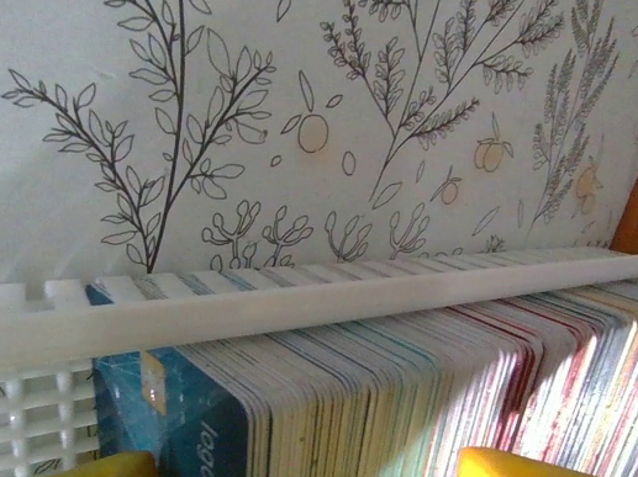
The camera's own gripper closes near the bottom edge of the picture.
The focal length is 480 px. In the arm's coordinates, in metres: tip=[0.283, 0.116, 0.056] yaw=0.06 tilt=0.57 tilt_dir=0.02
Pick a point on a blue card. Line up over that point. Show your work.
Blue card: pixel (194, 436)
Where the gripper would land: (308, 471)
Error right in the image ~ -0.021 m
Error up in the image ~ 0.019 m
Image right, in the arm's axes = (cos(yaw), sin(yaw)) = (cos(0.06), sin(0.06)) = (0.998, 0.060)
Image up, in the arm's axes = (-sin(yaw), cos(yaw)) = (-0.060, 0.998)
Move = error right * image right + error up * image up = -0.021 * (0.998, 0.060) + 0.019 * (-0.060, 0.998) = (-0.022, 0.018) m
Target = tip + move = (0.283, 0.116) + (-0.022, 0.018) = (0.261, 0.134) m
Length of the move = sqrt((-0.022)**2 + 0.018**2) = 0.028 m
Lined up before the move (within 0.02 m)? 0.028 >= 0.02, so no
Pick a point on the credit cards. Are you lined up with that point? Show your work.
Credit cards: pixel (397, 399)
Where the gripper would land: (308, 471)
Error right in the image ~ 0.009 m
Error up in the image ~ 0.021 m
Image right, in the arm's axes = (cos(yaw), sin(yaw)) = (cos(0.06), sin(0.06)) = (0.998, 0.060)
Image up, in the arm's axes = (-sin(yaw), cos(yaw)) = (-0.060, 0.998)
Move = error right * image right + error up * image up = 0.009 * (0.998, 0.060) + 0.021 * (-0.060, 0.998) = (0.008, 0.021) m
Target = tip + move = (0.283, 0.116) + (0.008, 0.021) = (0.291, 0.137) m
Length of the move = sqrt(0.008**2 + 0.021**2) = 0.022 m
Lined up (within 0.02 m)? 0.022 >= 0.02, so no
